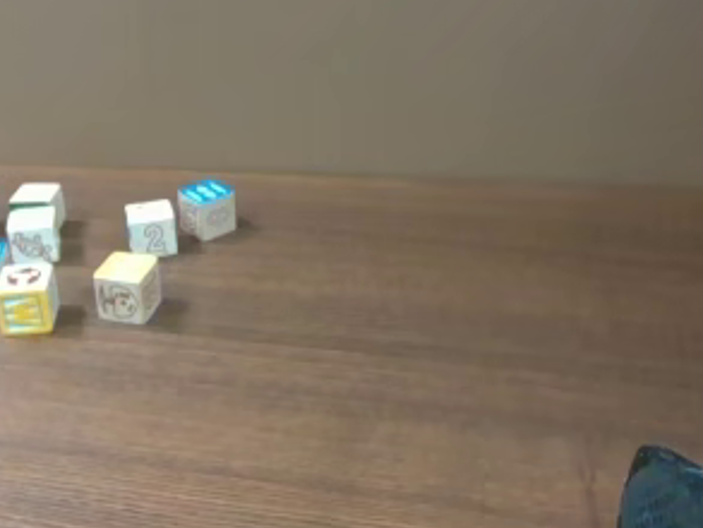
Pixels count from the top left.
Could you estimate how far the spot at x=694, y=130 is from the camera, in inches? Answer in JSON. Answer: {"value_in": 23.7}
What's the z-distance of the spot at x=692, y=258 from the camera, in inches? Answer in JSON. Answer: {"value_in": 20.8}
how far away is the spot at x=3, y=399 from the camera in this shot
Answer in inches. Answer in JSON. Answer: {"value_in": 15.2}
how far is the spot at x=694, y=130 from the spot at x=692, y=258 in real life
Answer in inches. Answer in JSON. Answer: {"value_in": 5.0}
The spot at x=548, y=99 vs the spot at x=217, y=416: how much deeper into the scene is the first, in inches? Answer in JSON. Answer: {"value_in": 8.5}
